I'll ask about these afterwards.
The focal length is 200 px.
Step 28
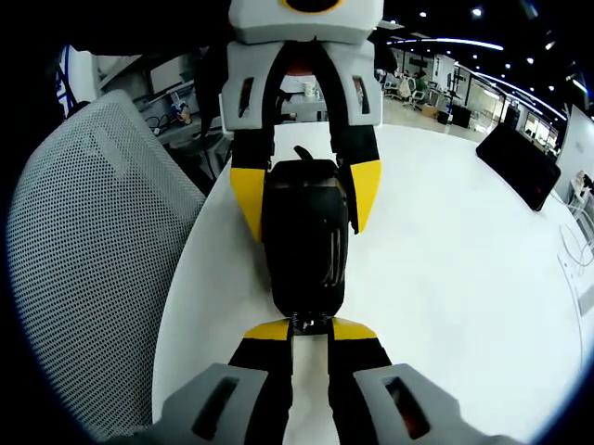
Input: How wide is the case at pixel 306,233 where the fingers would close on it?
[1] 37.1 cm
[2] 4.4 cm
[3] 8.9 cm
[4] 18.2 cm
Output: 2
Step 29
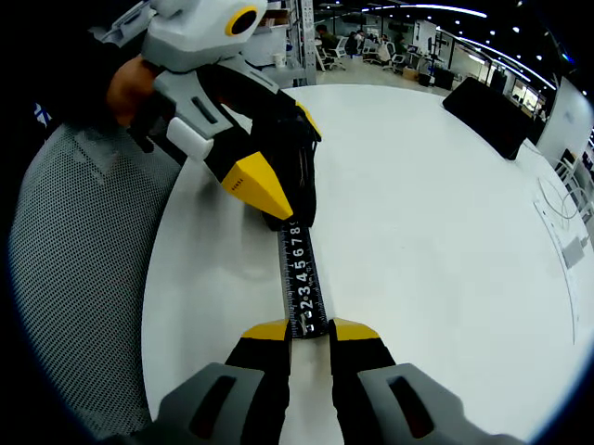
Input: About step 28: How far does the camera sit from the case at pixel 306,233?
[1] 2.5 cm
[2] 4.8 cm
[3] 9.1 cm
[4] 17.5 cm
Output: 3
